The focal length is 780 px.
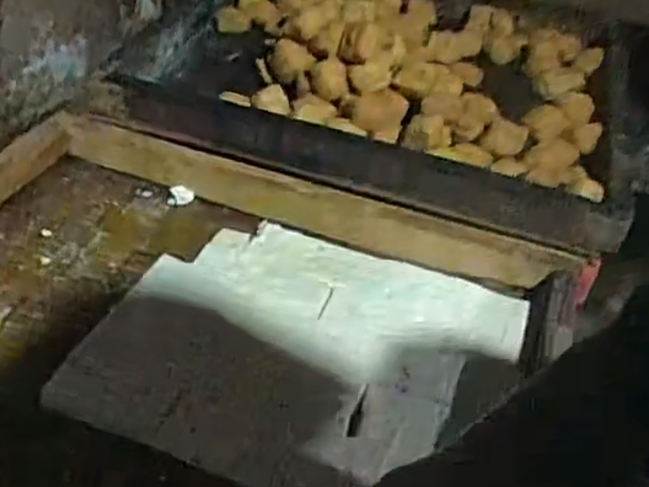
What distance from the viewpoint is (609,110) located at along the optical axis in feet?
3.13

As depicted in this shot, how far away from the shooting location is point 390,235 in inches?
32.31

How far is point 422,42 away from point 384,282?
17.18 inches

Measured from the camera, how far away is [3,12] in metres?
1.23

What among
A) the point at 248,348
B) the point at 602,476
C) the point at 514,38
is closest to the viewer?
the point at 602,476

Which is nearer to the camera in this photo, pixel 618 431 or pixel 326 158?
pixel 618 431

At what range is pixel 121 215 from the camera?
2.708ft

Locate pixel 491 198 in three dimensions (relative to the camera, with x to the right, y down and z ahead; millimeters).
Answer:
(171, -45, 806)

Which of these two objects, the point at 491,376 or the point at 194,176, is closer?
the point at 491,376

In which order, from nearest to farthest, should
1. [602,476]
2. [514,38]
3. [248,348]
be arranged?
[602,476], [248,348], [514,38]

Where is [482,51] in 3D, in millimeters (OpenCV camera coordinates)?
(226, -274, 1140)

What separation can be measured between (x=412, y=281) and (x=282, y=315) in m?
0.14

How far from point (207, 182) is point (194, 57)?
0.27 meters

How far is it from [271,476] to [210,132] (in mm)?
414

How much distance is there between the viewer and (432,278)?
78.5 cm

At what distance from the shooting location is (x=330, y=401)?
0.66 metres

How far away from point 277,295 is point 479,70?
1.604 ft

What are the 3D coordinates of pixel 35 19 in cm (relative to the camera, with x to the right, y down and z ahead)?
(-48.2, -37.2, 132.7)

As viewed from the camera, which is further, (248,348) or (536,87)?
(536,87)

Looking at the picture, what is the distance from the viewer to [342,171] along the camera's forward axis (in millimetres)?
836

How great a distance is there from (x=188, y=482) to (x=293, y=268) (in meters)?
0.26

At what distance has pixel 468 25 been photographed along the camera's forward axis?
1.20m

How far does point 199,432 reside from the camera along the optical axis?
2.041ft
